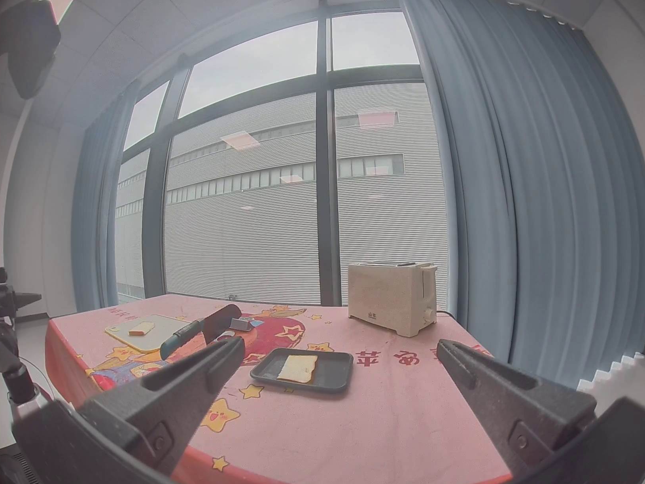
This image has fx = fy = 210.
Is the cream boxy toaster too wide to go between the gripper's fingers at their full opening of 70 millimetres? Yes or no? Yes.
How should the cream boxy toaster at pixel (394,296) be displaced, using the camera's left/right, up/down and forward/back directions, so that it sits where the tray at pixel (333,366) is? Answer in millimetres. 136 to the left, 90 down, 134 back
